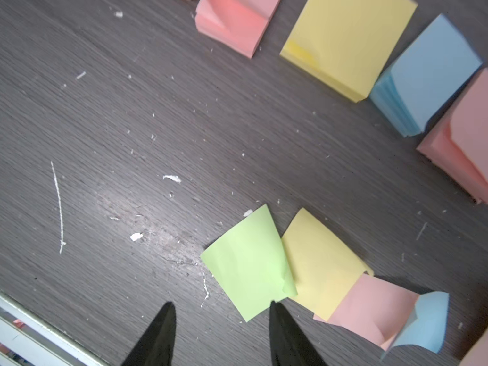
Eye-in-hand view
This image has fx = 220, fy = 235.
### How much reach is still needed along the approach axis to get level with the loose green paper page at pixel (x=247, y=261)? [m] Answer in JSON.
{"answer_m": 0.084}

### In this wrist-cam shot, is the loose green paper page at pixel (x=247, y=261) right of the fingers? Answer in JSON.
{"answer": true}

